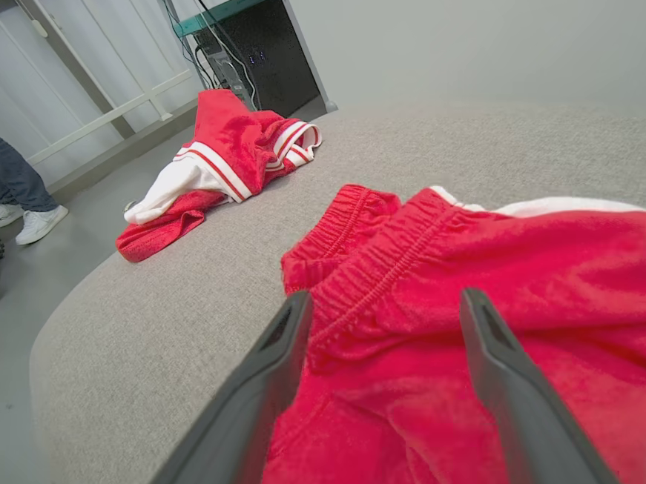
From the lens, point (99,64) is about 2.15 m away.
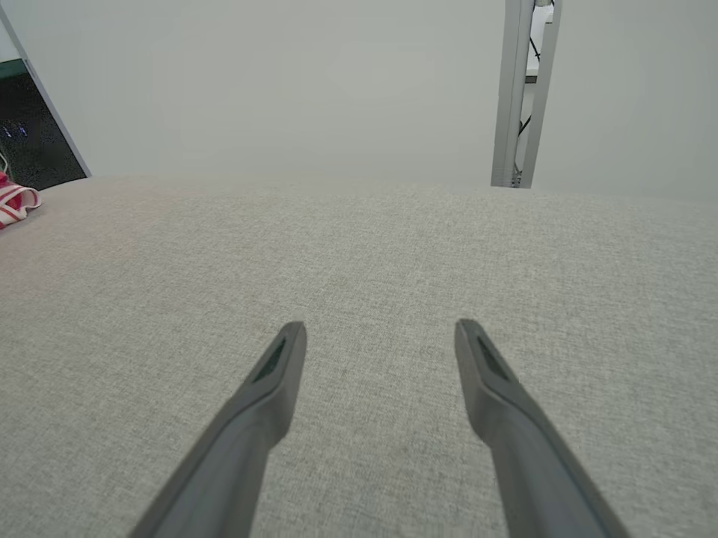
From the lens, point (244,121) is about 0.72 m away.
